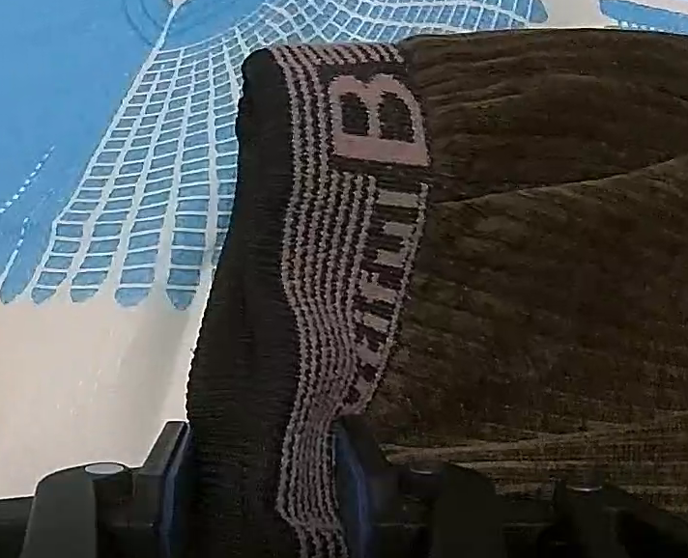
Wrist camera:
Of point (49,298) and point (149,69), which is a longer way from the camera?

Point (149,69) is further away.

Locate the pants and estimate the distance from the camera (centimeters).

(673,292), 17.2 centimetres

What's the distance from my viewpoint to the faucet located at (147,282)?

I can't find the faucet in this picture.

